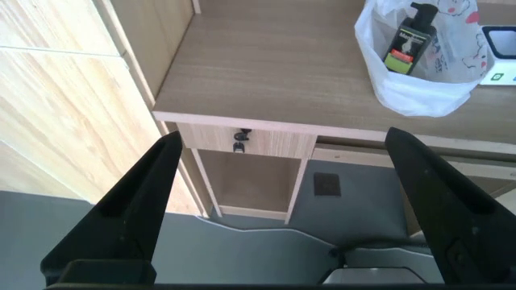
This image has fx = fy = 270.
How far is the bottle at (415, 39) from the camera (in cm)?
46.1
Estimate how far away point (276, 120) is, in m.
0.46
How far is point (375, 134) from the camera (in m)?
0.46
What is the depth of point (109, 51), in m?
0.38
